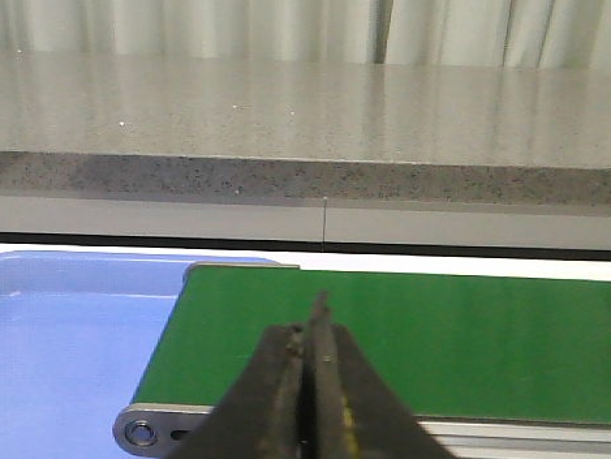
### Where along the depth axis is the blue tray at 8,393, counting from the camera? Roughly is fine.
It's about 41 centimeters away.

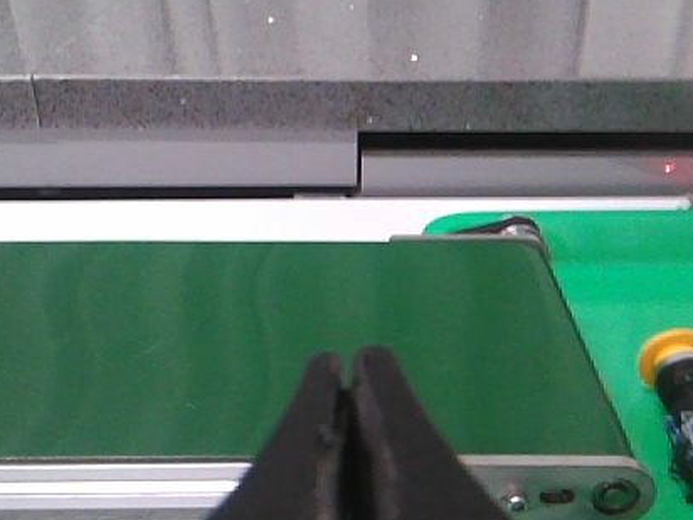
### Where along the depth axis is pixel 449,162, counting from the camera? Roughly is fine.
It's about 60 centimeters away.

